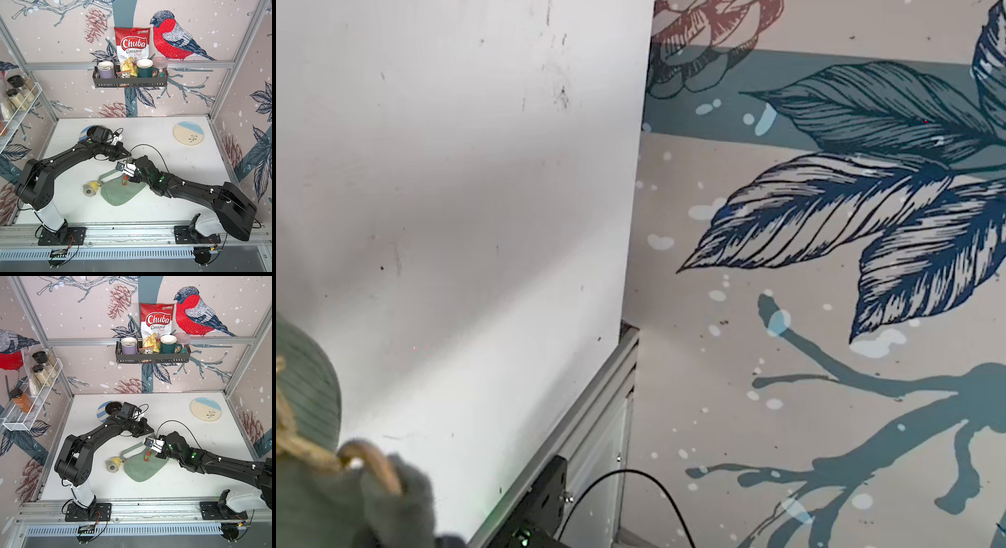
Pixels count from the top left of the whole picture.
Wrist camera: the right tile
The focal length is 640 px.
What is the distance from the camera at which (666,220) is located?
0.750 meters

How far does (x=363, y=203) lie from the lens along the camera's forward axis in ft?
0.862

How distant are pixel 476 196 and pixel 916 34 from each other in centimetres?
43.2

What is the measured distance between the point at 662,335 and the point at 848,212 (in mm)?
229

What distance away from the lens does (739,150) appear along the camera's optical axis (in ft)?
2.301

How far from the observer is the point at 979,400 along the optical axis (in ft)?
2.367

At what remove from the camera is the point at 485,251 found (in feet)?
1.279

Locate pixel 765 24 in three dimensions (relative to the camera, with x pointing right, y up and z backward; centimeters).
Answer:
(10.7, 22.0, -65.4)

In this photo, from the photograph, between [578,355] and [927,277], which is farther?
[927,277]

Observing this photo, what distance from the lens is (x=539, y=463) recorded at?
56.3 centimetres

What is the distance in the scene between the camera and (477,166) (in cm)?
35.6

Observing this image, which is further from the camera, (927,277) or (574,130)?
(927,277)

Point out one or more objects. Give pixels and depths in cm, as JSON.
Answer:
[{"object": "strap", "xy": [395, 509], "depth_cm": 9.3}]

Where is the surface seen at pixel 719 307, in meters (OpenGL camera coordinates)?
(0.071, -0.029, -0.768)

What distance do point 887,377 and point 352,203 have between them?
599 mm

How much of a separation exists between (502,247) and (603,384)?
0.319 m

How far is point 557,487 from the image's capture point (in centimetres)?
60.3

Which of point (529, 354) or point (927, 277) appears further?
point (927, 277)
